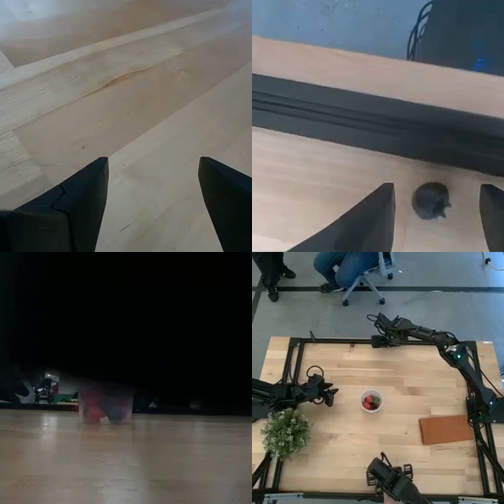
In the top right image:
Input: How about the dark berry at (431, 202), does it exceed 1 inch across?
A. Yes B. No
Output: B
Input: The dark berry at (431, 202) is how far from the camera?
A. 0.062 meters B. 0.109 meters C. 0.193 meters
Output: B
